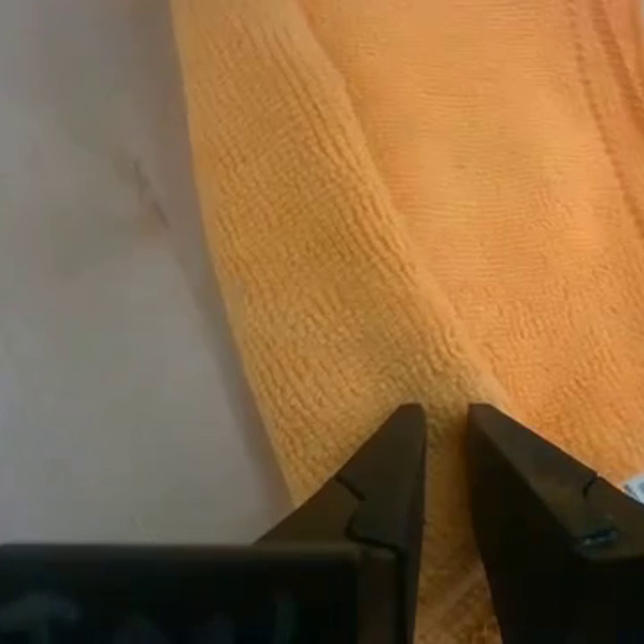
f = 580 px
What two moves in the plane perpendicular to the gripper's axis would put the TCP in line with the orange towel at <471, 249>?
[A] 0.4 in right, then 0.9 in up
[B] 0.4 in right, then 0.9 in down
[A]
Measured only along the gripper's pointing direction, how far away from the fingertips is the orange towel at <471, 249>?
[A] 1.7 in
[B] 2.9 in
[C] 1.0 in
[A]
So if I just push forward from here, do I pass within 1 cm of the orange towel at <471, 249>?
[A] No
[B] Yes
[A]
